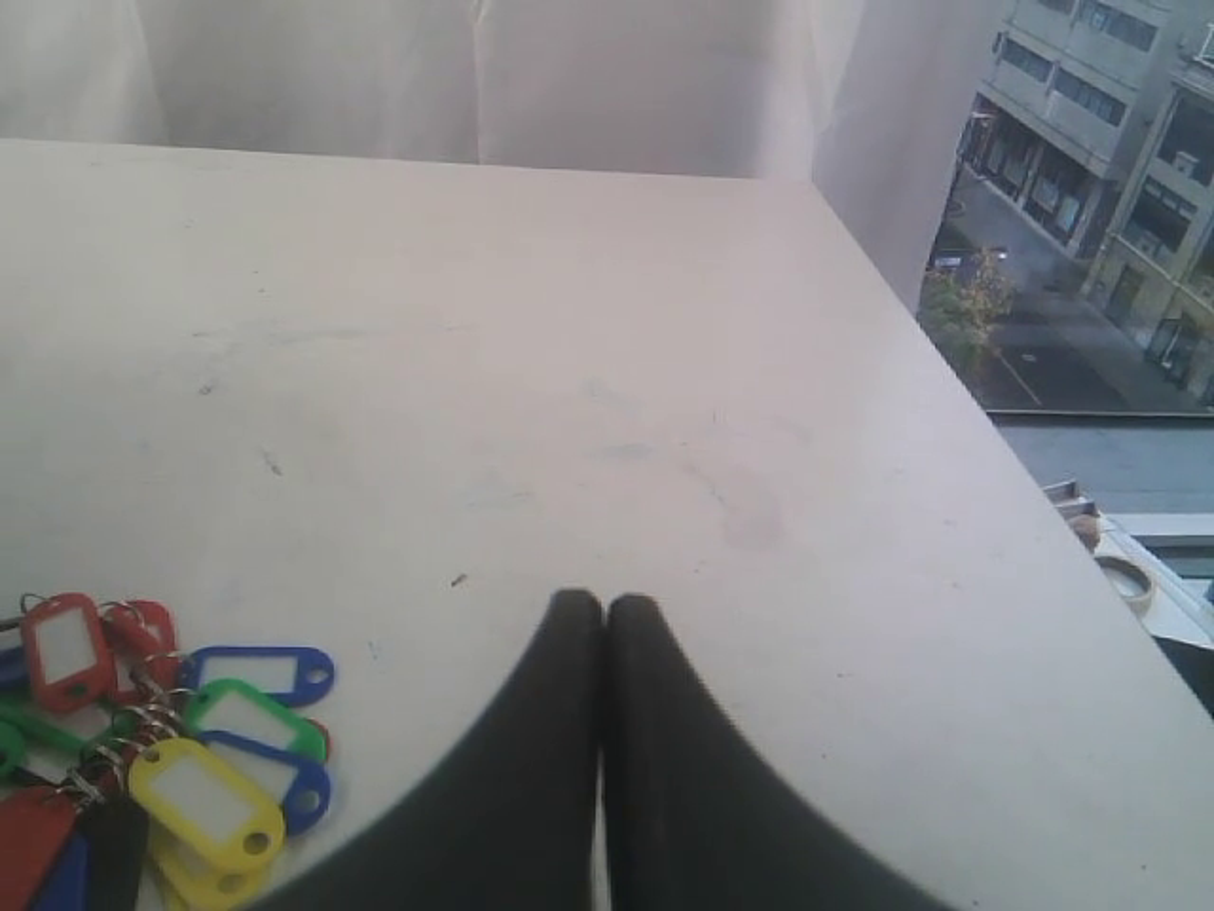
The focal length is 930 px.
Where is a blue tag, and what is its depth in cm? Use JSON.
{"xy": [293, 674], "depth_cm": 30.6}
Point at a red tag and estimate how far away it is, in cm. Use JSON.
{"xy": [69, 659], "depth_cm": 28.1}
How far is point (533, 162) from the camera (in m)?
0.79
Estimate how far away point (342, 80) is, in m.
0.73
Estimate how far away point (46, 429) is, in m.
0.40
